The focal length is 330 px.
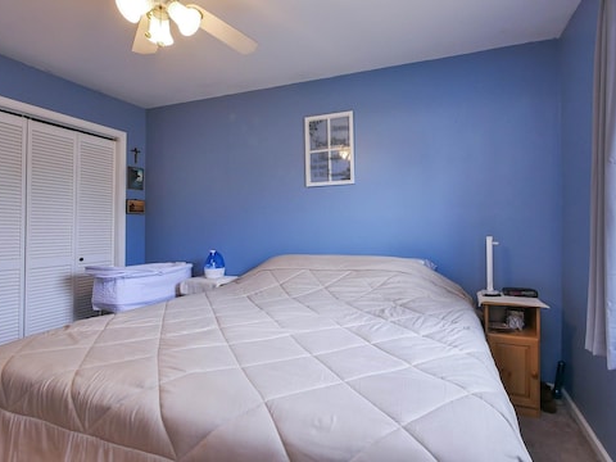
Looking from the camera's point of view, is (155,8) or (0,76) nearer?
(155,8)

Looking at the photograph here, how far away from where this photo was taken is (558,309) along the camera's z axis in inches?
84.6

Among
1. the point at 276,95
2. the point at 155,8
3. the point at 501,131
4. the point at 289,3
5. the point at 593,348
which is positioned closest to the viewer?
the point at 593,348

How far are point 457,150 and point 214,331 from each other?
2036 mm

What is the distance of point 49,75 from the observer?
114 inches

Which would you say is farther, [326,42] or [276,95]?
[276,95]

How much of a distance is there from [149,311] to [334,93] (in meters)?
2.14

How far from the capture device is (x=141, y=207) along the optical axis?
143 inches

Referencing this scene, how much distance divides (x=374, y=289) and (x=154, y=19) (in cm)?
183

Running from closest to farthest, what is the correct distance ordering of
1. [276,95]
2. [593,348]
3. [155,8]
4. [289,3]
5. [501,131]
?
[593,348], [155,8], [289,3], [501,131], [276,95]

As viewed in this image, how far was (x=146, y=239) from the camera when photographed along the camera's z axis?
12.1 feet

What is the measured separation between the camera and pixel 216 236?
331 cm

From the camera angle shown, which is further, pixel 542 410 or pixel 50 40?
pixel 50 40

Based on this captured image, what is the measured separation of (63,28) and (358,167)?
2170 mm

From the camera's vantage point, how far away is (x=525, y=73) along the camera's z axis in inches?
87.4

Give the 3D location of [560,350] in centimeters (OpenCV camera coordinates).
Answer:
(170, 81, 214)

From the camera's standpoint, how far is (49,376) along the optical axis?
1120mm

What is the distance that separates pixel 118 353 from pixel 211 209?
2203mm

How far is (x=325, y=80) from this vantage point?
9.33 feet

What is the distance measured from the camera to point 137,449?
35.1 inches

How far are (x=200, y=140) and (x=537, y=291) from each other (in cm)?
316

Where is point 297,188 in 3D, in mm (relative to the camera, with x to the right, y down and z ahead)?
(-87, -376, 2946)

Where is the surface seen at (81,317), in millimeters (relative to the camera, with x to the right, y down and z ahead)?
(-2024, 780, 3155)
